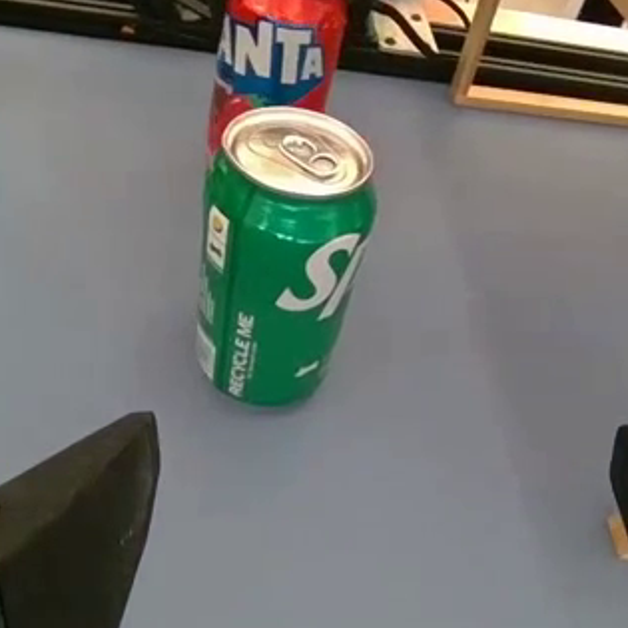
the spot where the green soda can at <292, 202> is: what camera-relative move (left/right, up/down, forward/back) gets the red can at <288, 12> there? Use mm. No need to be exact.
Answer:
right: 6 mm, then down: 103 mm, then back: 73 mm
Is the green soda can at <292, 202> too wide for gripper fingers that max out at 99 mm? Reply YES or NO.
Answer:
NO
